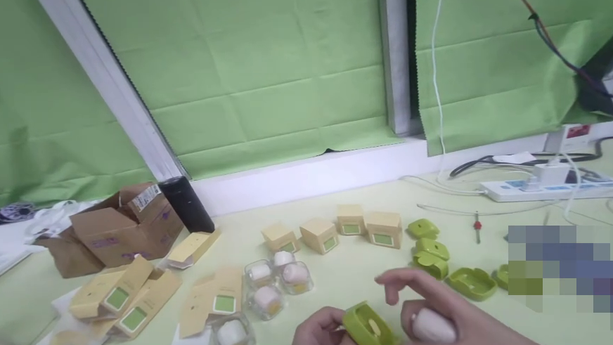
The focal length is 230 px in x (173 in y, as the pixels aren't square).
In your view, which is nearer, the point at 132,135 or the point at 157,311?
the point at 157,311

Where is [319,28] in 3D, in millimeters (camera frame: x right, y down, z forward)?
(31, -484, 561)

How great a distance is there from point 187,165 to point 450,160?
2.752ft

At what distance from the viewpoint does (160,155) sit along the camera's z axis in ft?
1.980

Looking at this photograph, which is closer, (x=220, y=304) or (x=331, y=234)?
(x=220, y=304)

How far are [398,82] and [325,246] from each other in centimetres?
61.1

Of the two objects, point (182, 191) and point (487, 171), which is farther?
point (487, 171)

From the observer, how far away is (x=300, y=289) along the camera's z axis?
0.382 meters

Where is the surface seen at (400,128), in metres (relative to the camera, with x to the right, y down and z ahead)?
(0.284, -0.184, 0.741)

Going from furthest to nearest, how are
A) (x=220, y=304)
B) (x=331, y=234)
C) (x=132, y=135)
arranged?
(x=132, y=135) → (x=331, y=234) → (x=220, y=304)

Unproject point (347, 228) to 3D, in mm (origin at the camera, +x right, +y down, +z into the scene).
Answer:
(83, 159, 503)

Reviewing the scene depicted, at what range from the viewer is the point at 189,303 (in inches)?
13.64

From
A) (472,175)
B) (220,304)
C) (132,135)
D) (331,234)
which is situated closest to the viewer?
(220,304)

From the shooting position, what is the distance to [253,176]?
0.652 m

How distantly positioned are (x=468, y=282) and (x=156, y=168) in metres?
0.760

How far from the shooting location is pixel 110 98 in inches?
19.95

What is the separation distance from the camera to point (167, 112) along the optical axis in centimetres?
57.7

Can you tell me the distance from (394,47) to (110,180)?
101.8 cm

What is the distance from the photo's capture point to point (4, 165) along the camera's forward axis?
59.6 centimetres

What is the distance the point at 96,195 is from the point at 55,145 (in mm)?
260

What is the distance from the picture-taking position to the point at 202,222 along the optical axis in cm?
53.5

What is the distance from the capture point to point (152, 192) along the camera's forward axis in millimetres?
529

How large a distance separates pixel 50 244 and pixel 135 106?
47.7 cm
